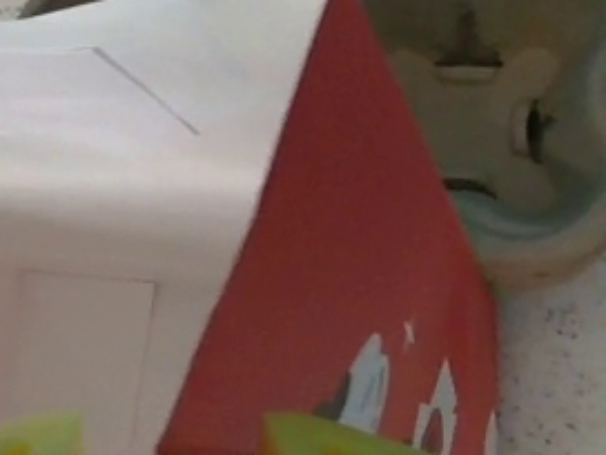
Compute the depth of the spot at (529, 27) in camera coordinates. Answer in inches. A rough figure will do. 12 inches
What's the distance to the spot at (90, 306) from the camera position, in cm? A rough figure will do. 37 centimetres
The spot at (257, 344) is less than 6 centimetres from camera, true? no
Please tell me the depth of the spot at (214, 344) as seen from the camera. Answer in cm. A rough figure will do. 9 centimetres
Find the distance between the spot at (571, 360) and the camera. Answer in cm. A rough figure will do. 33 centimetres
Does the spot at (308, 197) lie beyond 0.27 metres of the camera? no
